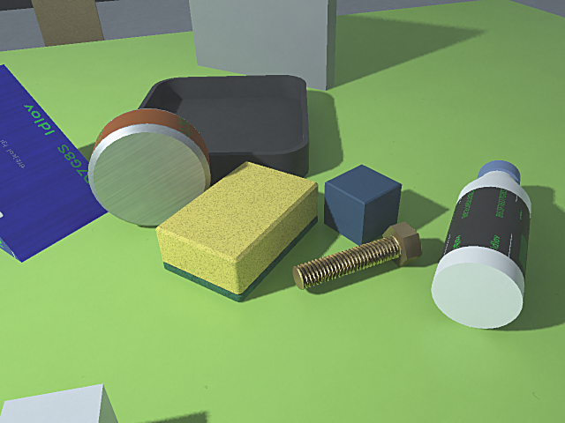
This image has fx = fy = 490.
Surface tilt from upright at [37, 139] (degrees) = 53
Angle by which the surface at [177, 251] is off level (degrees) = 90
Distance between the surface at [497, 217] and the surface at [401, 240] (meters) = 0.06
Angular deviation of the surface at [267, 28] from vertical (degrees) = 0
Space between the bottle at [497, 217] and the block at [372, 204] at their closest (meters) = 0.04
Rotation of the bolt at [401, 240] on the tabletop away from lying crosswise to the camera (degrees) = 24
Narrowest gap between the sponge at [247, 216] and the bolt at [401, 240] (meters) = 0.02
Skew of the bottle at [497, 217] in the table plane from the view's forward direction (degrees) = 26
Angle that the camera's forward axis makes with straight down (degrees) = 55
